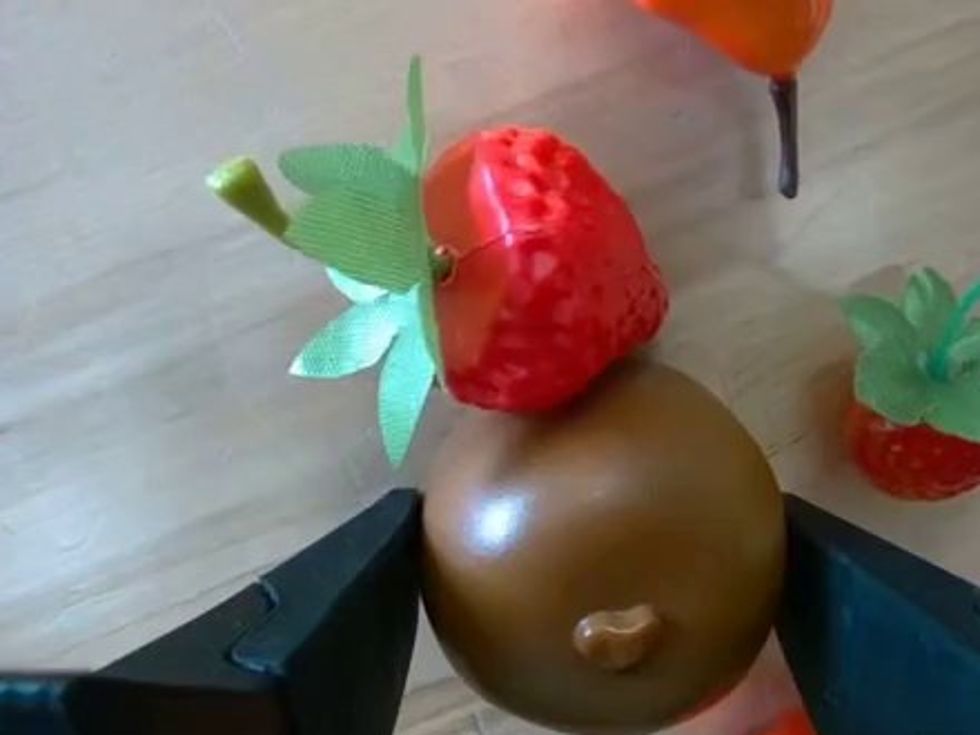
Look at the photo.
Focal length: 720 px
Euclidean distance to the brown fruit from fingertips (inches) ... 1.2
